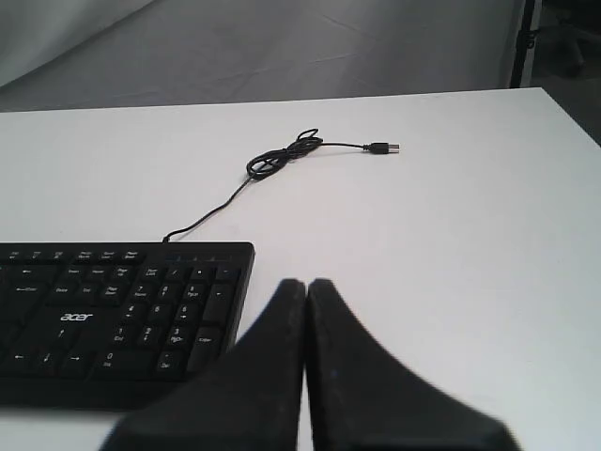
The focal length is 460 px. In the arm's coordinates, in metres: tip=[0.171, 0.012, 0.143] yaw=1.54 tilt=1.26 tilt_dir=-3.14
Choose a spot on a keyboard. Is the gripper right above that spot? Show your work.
Keyboard: at (122, 314)
Going straight down, the gripper lands: below the image
Gap right in the image ≈ -0.131 m
Gap up in the image ≈ 0.128 m
Image right, in the arm's axes = (cos(yaw), sin(yaw)) = (cos(1.54), sin(1.54)) = (0.031, 1.000)
Image up, in the arm's axes = (-sin(yaw), cos(yaw)) = (-1.000, 0.031)
Move = gap right · image right + gap up · image up = -0.131 · (0.031, 1.000) + 0.128 · (-1.000, 0.031) = (-0.132, -0.127) m
Target = tip + move = (0.171, 0.012) + (-0.132, -0.127) = (0.039, -0.115) m
Distance to move = √((-0.132)² + (-0.127)²) = 0.183 m
Lined up (within 0.02 m)? 0.183 ≥ 0.02, so no
